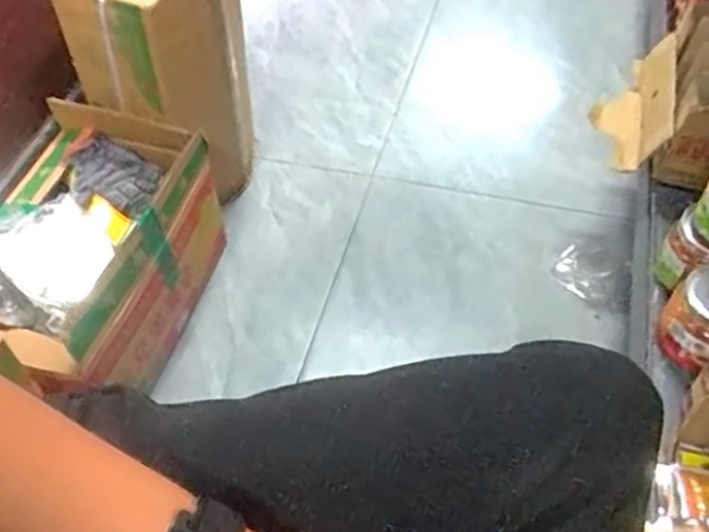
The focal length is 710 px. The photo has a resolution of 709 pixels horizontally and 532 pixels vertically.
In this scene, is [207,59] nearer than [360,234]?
Yes

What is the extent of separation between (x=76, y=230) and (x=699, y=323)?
86.1cm

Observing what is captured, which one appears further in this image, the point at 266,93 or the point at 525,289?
the point at 266,93

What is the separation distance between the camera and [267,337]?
46.96 inches

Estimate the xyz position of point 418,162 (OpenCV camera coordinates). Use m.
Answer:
(0.129, -0.209, 1.457)

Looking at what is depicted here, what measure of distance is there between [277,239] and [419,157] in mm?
349

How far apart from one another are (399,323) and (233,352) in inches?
11.14

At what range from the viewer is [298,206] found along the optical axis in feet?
4.55

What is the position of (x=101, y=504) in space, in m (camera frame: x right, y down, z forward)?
(-0.123, 0.115, 0.335)

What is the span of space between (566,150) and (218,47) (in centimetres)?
71.7

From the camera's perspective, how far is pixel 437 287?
4.026 ft

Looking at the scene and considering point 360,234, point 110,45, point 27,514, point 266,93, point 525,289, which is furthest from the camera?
point 266,93

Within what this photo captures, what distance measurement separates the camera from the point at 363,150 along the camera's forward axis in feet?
4.79

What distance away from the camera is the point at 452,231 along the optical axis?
1315 mm

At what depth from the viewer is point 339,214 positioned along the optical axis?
1.36 metres

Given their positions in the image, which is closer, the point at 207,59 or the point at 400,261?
the point at 207,59

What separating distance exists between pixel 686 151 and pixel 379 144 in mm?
610

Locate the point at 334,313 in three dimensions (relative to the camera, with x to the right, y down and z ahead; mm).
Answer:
(-36, 84, 1249)

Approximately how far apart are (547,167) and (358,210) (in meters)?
0.39

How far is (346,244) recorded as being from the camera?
131.7 cm

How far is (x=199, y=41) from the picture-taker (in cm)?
114.7

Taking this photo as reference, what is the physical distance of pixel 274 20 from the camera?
1833 millimetres

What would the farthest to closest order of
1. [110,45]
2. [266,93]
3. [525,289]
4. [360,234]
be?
[266,93] → [360,234] → [525,289] → [110,45]
